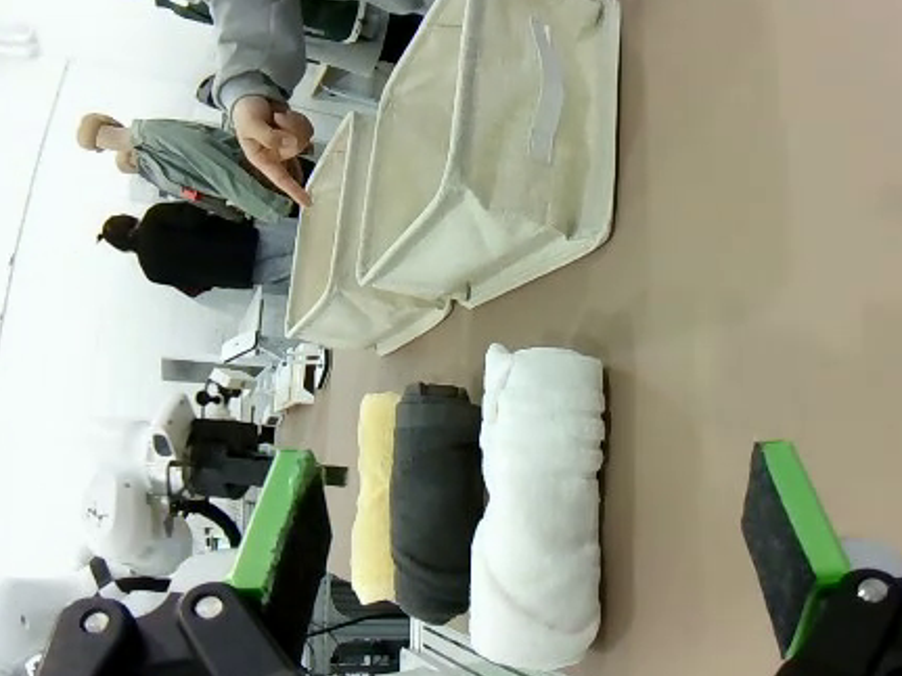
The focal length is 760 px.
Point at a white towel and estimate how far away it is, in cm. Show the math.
Pixel: (536, 541)
Endpoints: (489, 506), (598, 511)
Apparent span = √((598 − 489)² + (511 − 506)²) = 109 px
Physical span ≈ 7.1 cm
Distance = focal length × physical span ÷ apparent span = 760 × 7.1 ÷ 109 = 49.5 cm
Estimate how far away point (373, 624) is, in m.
1.99
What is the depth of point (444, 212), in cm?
52.4
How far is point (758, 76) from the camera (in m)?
0.44
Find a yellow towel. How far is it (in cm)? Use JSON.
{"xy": [373, 568], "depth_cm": 73.9}
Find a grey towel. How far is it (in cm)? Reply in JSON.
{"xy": [438, 474], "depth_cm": 63.2}
